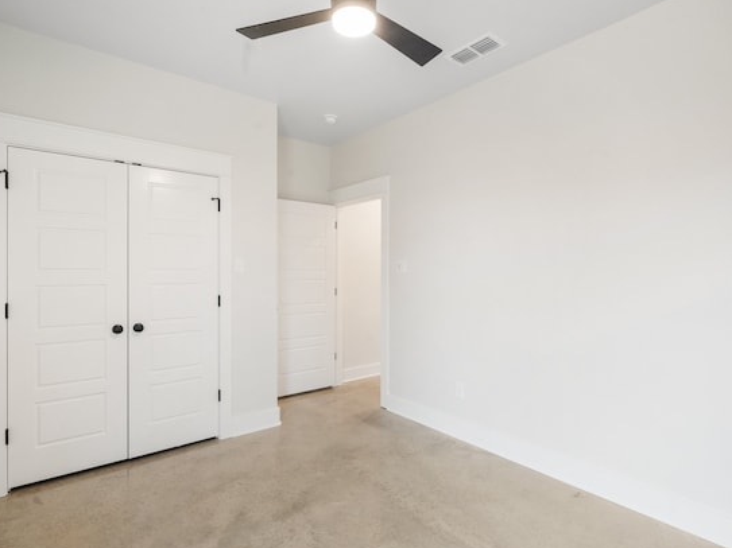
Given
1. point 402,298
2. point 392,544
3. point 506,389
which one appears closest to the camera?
point 392,544

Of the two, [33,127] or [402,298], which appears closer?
[33,127]

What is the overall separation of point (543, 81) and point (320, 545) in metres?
3.23

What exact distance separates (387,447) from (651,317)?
2077 millimetres

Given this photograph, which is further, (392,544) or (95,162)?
(95,162)

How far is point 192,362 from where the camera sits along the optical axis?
3.16m

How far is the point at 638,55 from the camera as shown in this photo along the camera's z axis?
227cm

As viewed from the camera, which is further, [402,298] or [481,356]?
[402,298]

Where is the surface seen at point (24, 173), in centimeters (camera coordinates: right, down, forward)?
(-221, -66, 252)

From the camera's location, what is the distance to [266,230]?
140 inches

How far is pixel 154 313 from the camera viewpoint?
2988 mm

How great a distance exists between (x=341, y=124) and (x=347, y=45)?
143cm

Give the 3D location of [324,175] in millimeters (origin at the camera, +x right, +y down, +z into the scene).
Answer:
(-520, -1227, 4797)

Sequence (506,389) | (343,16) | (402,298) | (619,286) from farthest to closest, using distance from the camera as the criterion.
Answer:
(402,298) → (506,389) → (619,286) → (343,16)

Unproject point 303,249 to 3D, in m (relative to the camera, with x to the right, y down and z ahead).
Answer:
(-0.73, -0.29, 4.51)

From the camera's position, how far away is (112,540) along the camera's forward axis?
2.03 meters

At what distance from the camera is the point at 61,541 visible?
2023mm

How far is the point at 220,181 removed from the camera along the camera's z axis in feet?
10.8

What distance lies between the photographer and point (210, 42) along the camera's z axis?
2628mm

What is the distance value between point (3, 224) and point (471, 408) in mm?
3553

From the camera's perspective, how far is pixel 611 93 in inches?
94.2

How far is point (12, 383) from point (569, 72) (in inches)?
165

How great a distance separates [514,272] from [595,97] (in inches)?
49.8
